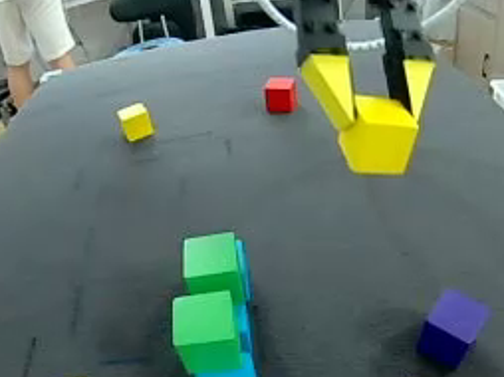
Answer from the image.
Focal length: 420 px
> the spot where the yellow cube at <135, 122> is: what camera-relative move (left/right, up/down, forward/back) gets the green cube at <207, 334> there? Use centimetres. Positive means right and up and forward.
(-10.4, 17.7, 25.6)
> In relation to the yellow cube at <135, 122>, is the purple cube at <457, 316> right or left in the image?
right
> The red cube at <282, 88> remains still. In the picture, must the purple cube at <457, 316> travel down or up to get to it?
up
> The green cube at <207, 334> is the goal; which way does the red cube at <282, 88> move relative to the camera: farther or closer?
closer
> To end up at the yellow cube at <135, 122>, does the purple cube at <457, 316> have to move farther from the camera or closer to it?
farther
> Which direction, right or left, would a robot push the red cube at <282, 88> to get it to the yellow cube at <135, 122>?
left
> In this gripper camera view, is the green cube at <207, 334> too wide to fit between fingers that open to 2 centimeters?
yes
